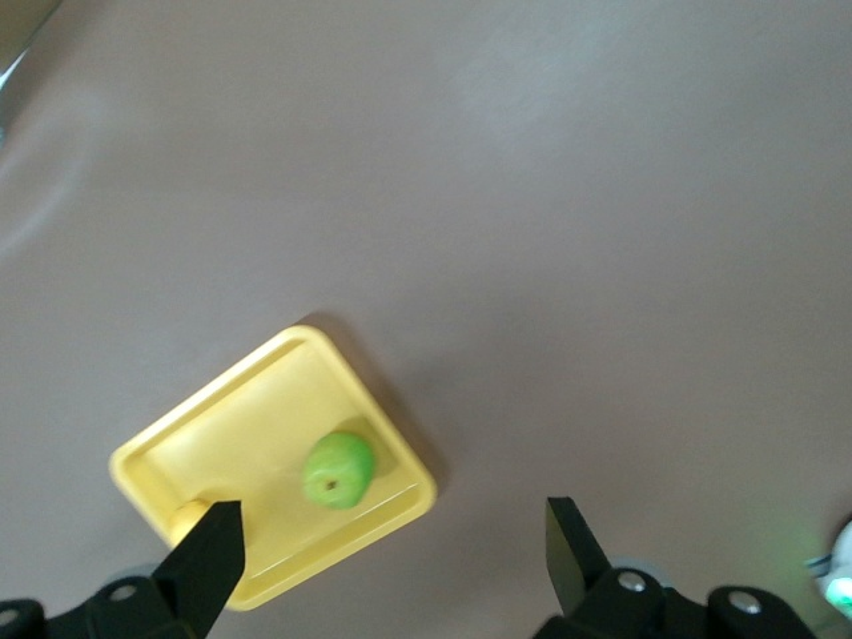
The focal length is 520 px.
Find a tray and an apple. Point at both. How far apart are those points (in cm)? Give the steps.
Tray: pixel (241, 420), depth ≈ 61.6 cm
Apple: pixel (340, 469), depth ≈ 54.5 cm
Gap in the image plane ≈ 13.6 cm
Depth gap = 61.6 - 54.5 = 7.1 cm
Total distance = √(gap in the image plane² + depth gap²) = √(13.6² + 7.1²) = 15.3 cm
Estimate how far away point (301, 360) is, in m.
0.59
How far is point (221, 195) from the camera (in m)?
0.55
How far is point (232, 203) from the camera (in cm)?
55.5
